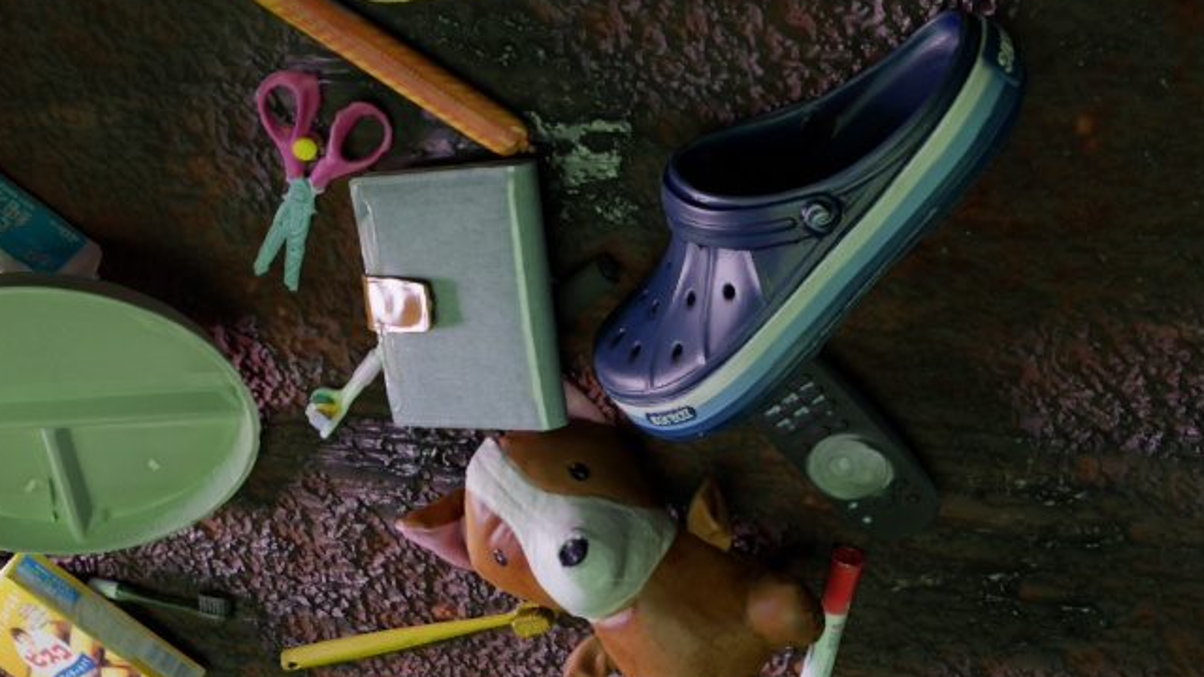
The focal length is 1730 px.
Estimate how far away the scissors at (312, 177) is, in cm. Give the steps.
Opposite edges: (295, 69), (295, 290)
True size across the view ~ 11.2 cm
Size in the image = 290 - 69 = 221 px
Depth = focal length * true size / size in the image = 1730 * 11.2 / 221 = 87.7 cm
